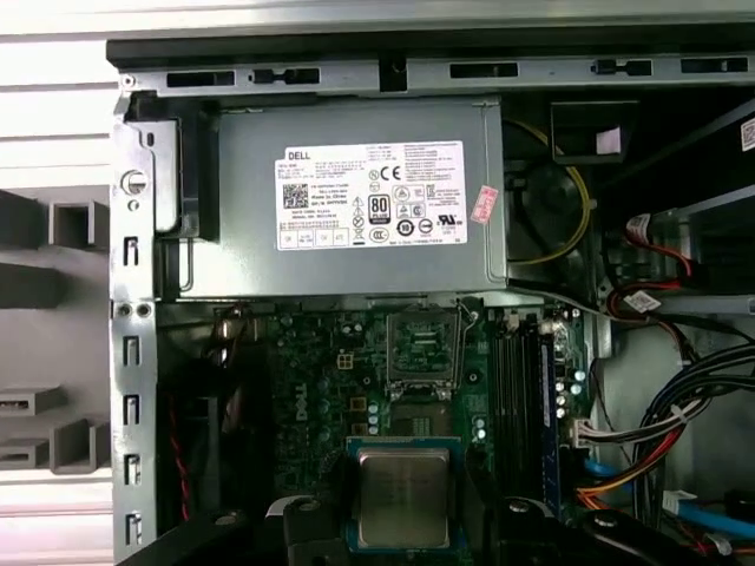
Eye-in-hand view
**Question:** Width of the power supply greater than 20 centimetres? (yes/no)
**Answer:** No.

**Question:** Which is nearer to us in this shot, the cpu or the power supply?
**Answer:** The cpu.

